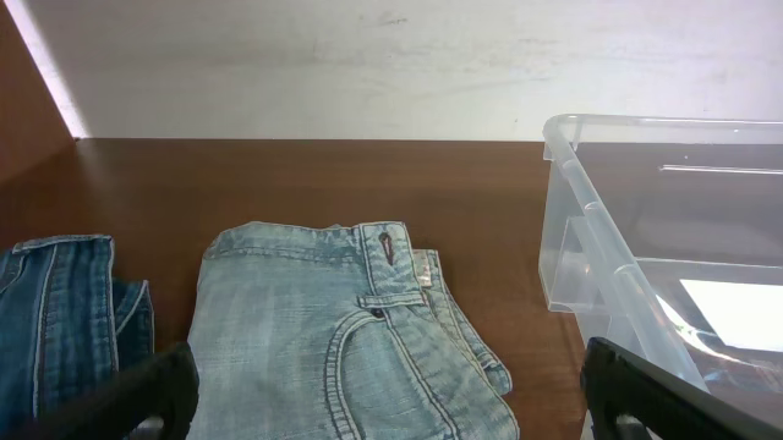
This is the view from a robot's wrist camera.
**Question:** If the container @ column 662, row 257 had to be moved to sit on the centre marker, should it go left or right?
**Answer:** Left.

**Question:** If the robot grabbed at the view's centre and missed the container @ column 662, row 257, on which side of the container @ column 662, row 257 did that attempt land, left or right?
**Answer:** Left.

